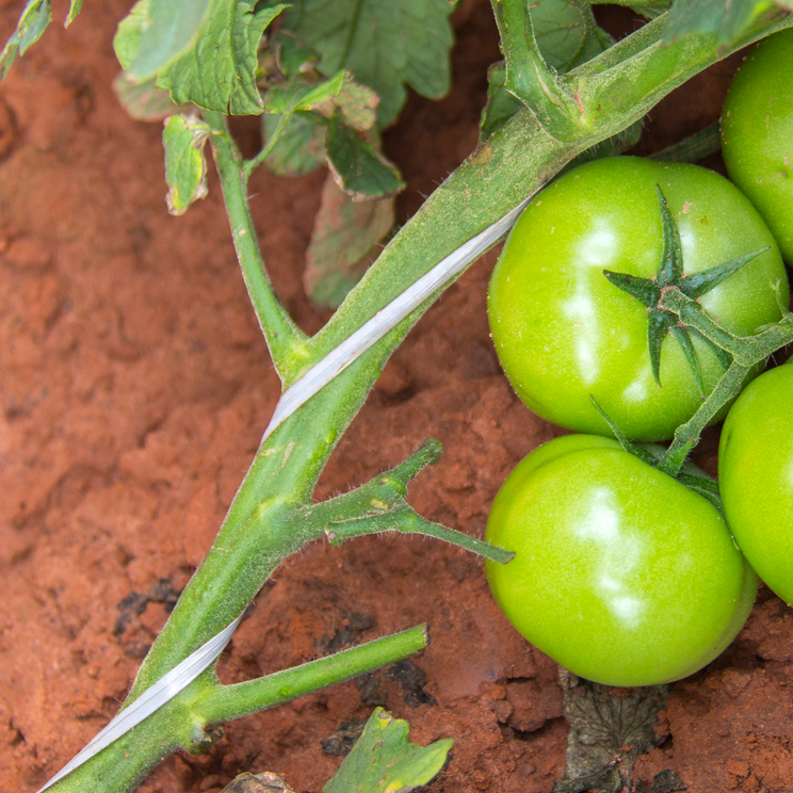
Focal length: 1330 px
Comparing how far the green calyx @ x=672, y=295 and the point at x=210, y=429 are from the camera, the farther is the point at x=210, y=429.
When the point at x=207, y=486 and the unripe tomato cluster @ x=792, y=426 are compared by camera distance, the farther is the point at x=207, y=486.
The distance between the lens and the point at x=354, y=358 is 30 centimetres.
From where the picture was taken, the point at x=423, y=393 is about 37 centimetres away.
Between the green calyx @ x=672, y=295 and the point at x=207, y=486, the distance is 15 centimetres.
